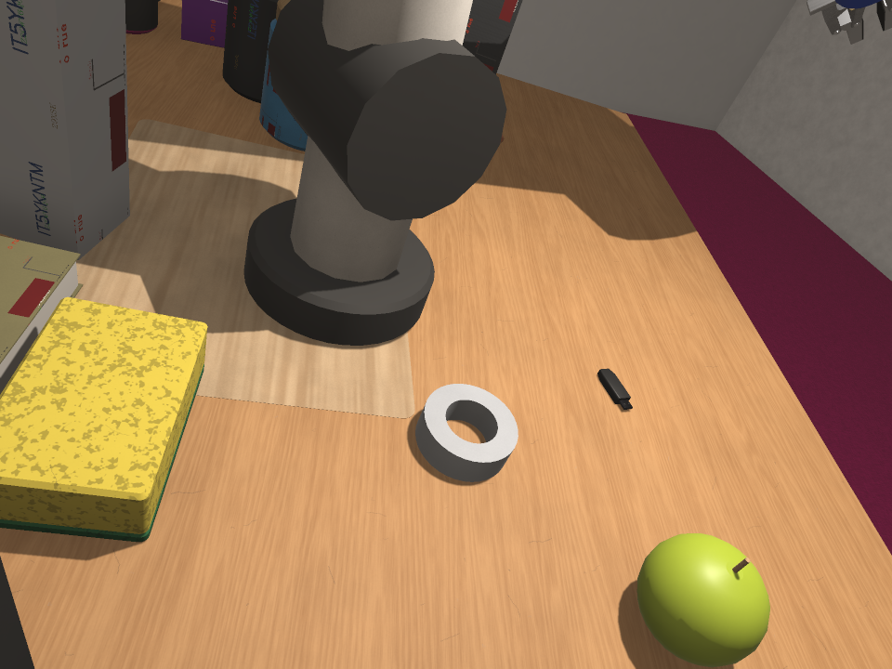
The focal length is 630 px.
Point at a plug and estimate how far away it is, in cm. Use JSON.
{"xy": [614, 388], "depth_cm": 44.4}
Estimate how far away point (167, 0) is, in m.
0.723
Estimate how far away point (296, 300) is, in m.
0.376
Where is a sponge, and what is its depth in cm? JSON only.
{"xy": [97, 420], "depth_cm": 27.0}
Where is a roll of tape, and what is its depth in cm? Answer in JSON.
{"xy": [457, 451], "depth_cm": 34.2}
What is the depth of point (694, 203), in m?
3.184
